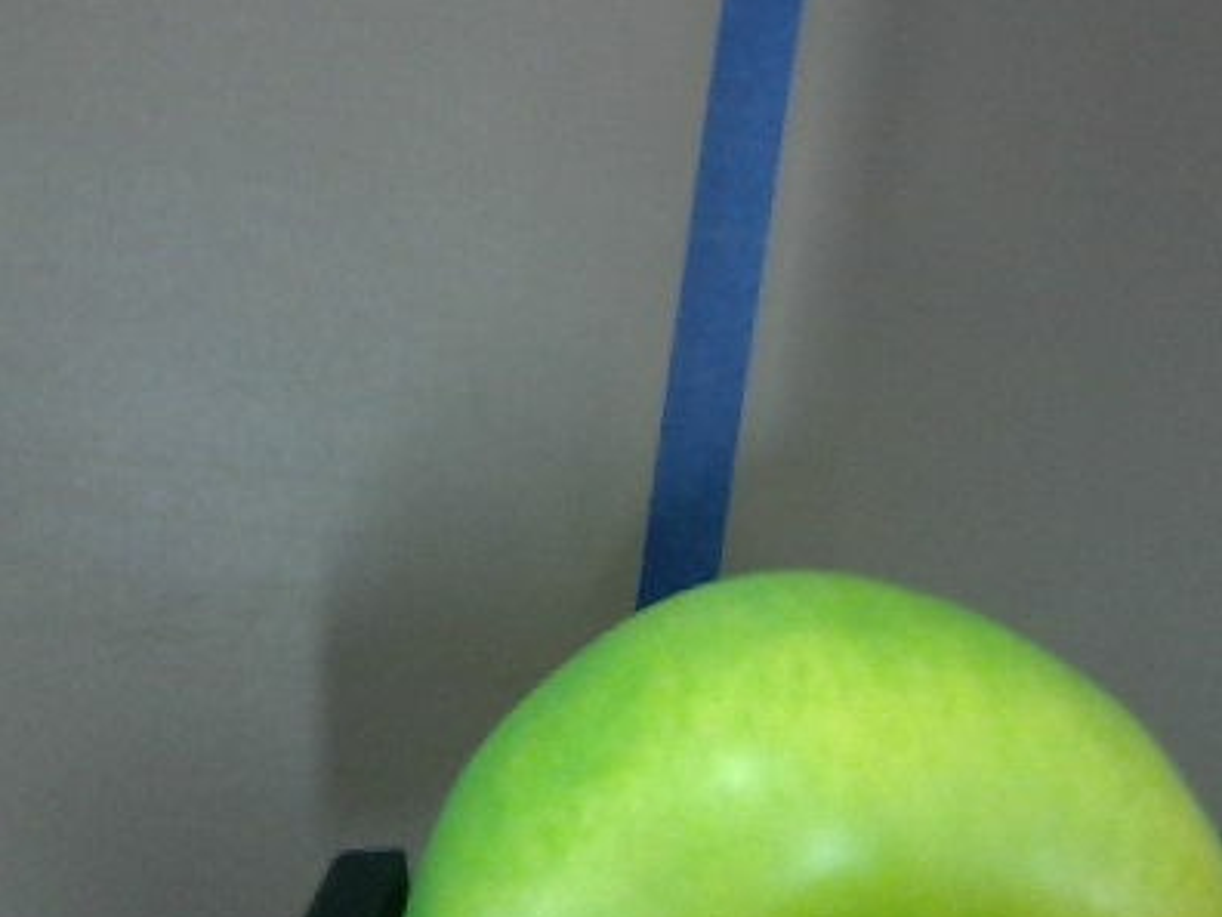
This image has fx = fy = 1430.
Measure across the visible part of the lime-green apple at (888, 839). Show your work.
Physical size: about 7.4 cm
Edges: (430, 839), (1220, 839)
Apparent size = 1220 - 430 = 790 px
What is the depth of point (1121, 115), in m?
0.184
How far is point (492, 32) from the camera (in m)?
0.174
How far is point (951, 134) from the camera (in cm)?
18.2
